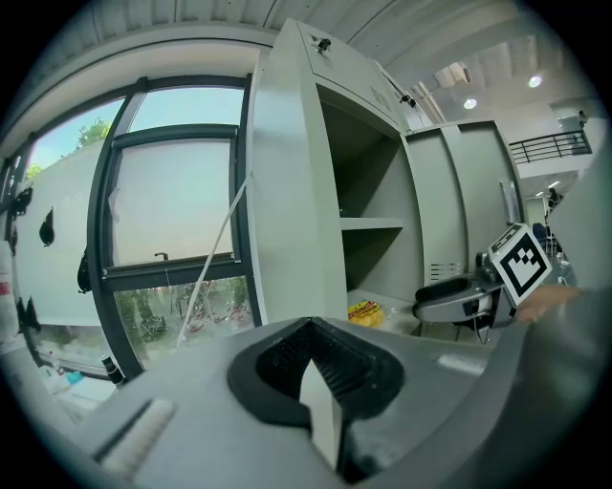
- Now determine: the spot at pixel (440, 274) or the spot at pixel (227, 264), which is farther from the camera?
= spot at pixel (227, 264)
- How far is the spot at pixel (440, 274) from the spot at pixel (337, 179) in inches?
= 17.8
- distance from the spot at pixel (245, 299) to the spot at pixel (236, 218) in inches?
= 18.3
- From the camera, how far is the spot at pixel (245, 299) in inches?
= 30.5
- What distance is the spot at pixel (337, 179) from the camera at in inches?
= 20.2
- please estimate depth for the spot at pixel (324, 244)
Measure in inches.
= 5.4
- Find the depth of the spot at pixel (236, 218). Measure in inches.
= 28.1
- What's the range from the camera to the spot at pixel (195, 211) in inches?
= 25.7
